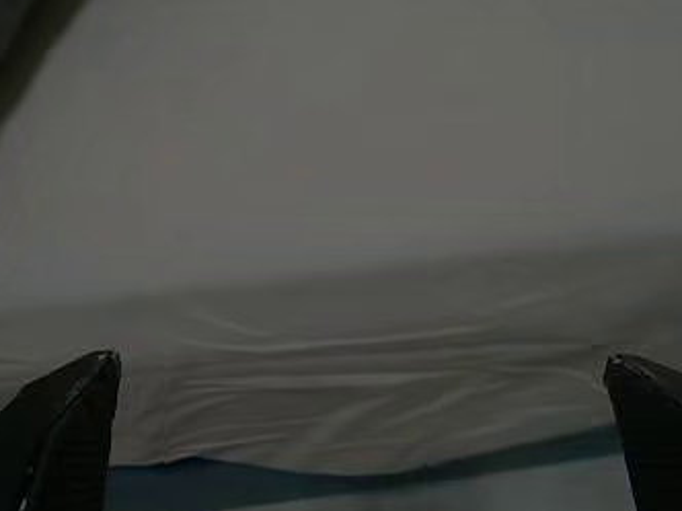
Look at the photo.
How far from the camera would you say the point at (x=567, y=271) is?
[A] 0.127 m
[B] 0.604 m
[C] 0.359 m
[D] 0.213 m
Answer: [C] 0.359 m
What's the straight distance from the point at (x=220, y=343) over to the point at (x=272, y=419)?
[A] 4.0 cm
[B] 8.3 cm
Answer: [B] 8.3 cm
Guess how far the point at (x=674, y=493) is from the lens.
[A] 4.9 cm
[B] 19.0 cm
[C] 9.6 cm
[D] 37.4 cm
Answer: [C] 9.6 cm
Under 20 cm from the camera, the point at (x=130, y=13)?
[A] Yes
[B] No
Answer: [B] No
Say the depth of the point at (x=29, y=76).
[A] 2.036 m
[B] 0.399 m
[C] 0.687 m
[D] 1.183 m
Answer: [B] 0.399 m
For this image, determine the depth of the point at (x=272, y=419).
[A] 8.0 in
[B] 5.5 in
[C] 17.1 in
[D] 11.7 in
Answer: [C] 17.1 in
